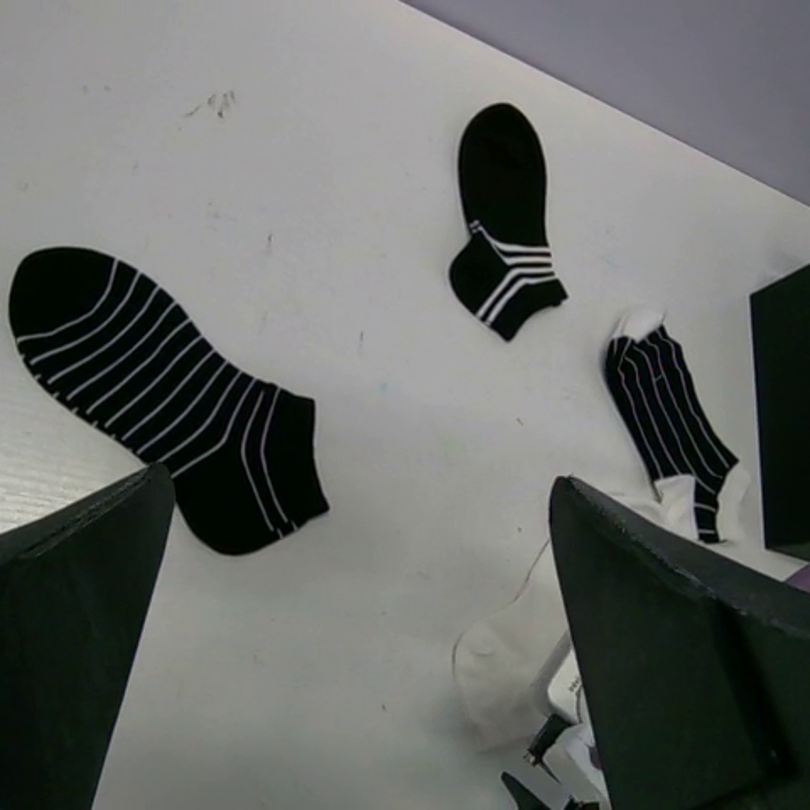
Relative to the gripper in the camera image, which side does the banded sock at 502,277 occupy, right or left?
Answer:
right
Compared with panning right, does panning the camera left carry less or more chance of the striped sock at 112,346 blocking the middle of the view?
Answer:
more
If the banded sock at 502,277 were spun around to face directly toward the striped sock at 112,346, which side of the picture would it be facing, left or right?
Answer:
left
